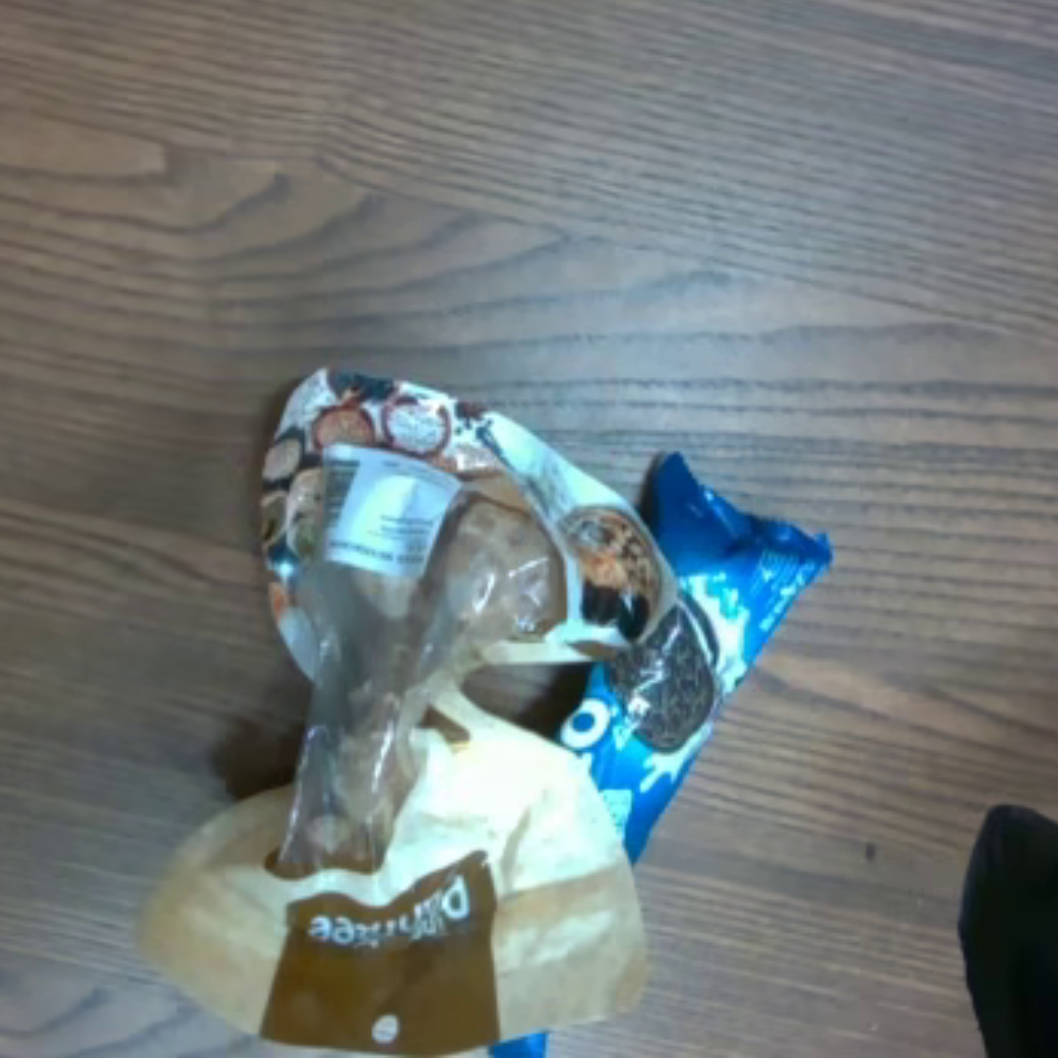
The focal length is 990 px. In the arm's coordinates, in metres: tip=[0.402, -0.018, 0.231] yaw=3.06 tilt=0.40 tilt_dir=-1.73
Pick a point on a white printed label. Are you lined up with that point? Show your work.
White printed label: pixel (391, 492)
Spot straight below the gripper: (400, 592)
Gap right in the picture ≈ -0.003 m
Gap up in the picture ≈ 0.028 m
Picture right, in the arm's axes = (cos(yaw), sin(yaw)) = (cos(3.06), sin(3.06)) = (-0.997, 0.082)
Picture up, in the arm's axes = (-sin(yaw), cos(yaw)) = (-0.082, -0.997)
Move = gap right * picture right + gap up * picture up = -0.003 * (-0.997, 0.082) + 0.028 * (-0.082, -0.997) = (0.001, -0.028) m
New position = tip + move = (0.402, -0.018) + (0.001, -0.028) = (0.403, -0.046) m
Distance to move = sqrt(0.001^2 + (-0.028)^2) = 0.028 m
Lined up (within 0.02 m)? 0.028 >= 0.02, so no
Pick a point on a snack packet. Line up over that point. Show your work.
Snack packet: pixel (391, 916)
Spot straight below the gripper: (400, 592)
Gap right in the picture ≈ -0.002 m
Gap up in the picture ≈ -0.095 m
Picture right, in the arm's axes = (cos(yaw), sin(yaw)) = (cos(3.06), sin(3.06)) = (-0.997, 0.082)
Picture up, in the arm's axes = (-sin(yaw), cos(yaw)) = (-0.082, -0.997)
Move = gap right * picture right + gap up * picture up = -0.002 * (-0.997, 0.082) + (-0.095) * (-0.082, -0.997) = (0.010, 0.095) m
New position = tip + move = (0.402, -0.018) + (0.010, 0.095) = (0.412, 0.077) m
Distance to move = sqrt(0.010^2 + 0.095^2) = 0.096 m
Lined up before moving (within 0.02 m)? 0.096 >= 0.02, so no
